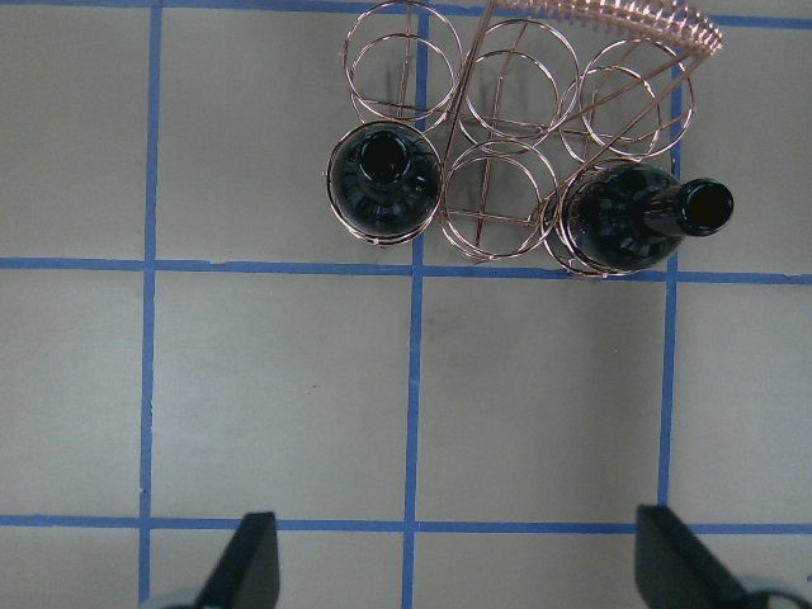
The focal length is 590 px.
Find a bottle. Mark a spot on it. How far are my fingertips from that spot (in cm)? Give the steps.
Where the fingertips would meet: pixel (453, 521), depth ≈ 16.0 cm
Bottle: pixel (385, 164), depth ≈ 28.3 cm
Ahead = object depth − fingertip depth = 28.3 − 16.0 = 12.3 cm
Right of the fingertips ≈ -2.5 cm
Down from the fingertips ≈ -12.6 cm
Straight-line distance = √(ahead² + right² + down²) = √(12.3² + (-2.5)² + (-12.6)²) = 17.8 cm
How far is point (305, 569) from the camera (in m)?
0.545
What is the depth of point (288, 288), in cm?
53.8
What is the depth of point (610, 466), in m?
0.550
